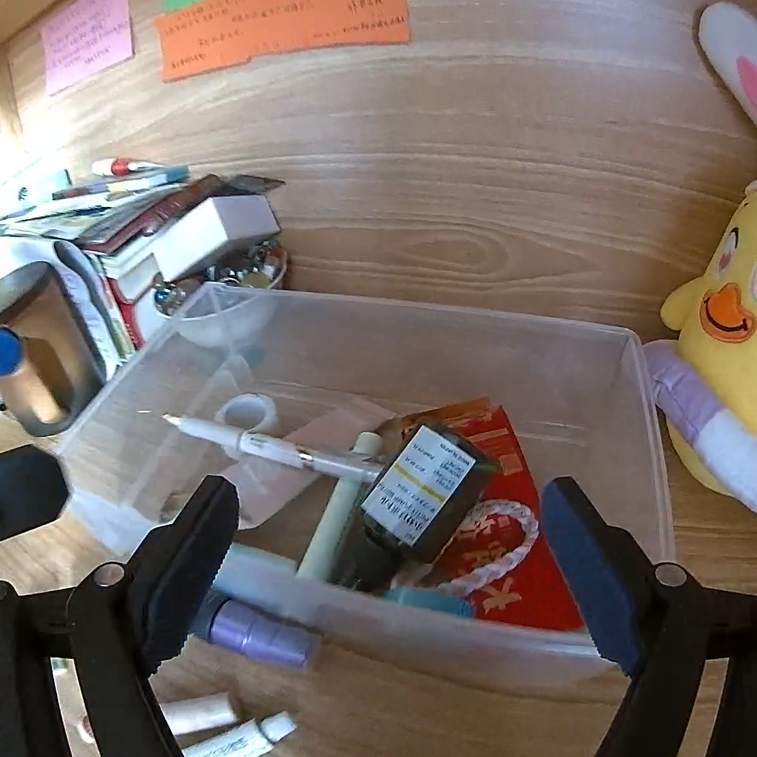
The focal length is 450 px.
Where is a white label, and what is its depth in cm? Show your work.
Location: (429, 470)
Edge pixels: (385, 527), (449, 442)
Size in the image = √((449 − 385)² + (527 − 442)²) = 106 px
Actual size ≈ 4.2 cm
Depth = focal length × actual size ÷ size in the image = 450 × 4.2 ÷ 106 = 17.8 cm
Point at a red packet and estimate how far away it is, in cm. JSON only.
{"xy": [501, 532], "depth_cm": 19.6}
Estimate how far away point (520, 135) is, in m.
0.245
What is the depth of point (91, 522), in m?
0.178
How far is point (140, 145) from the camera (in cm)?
32.5
